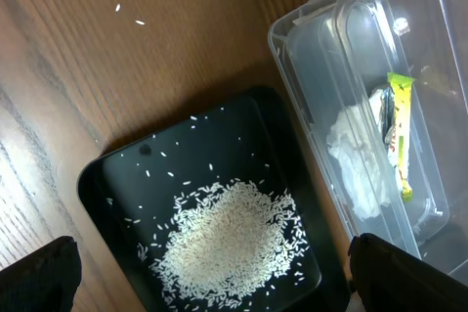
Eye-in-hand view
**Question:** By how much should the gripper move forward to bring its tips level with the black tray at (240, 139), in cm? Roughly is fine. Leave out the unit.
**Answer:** 22

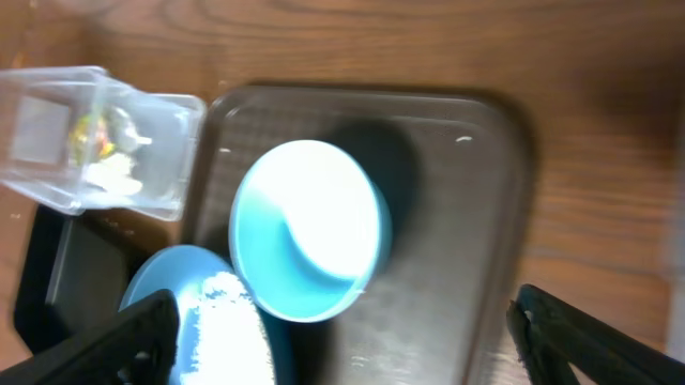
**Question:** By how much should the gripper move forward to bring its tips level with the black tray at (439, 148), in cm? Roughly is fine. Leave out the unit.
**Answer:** 16

